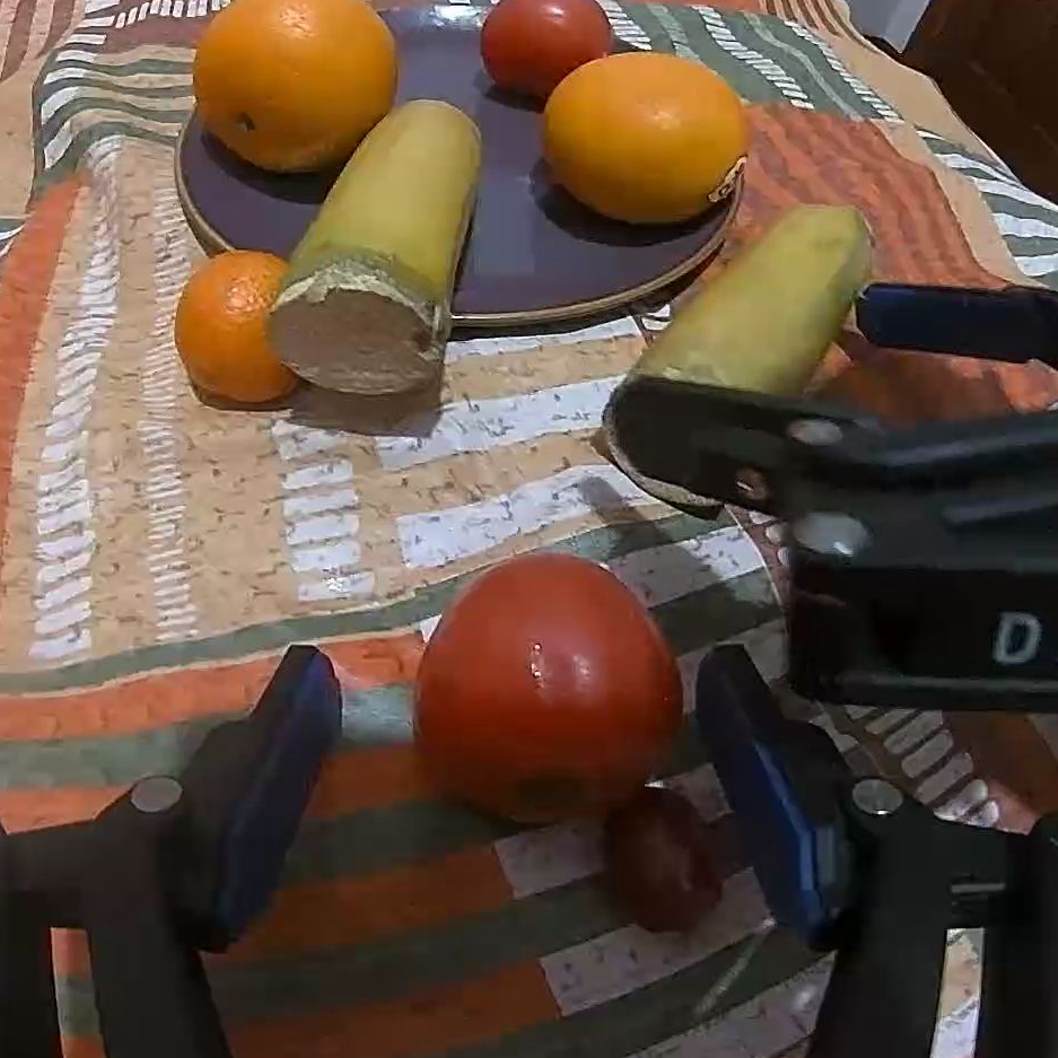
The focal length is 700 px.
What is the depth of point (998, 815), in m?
0.11
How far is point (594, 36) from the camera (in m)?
0.22
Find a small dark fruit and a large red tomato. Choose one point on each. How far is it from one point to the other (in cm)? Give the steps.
Small dark fruit: at (662, 859), depth ≈ 10.1 cm
Large red tomato: at (551, 685), depth ≈ 9.6 cm
Gap in the image plane ≈ 3.8 cm
Depth gap = 10.1 - 9.6 = 0.5 cm
Total distance = √(gap in the image plane² + depth gap²) = √(3.8² + 0.5²) = 3.8 cm
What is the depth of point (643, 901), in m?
0.10
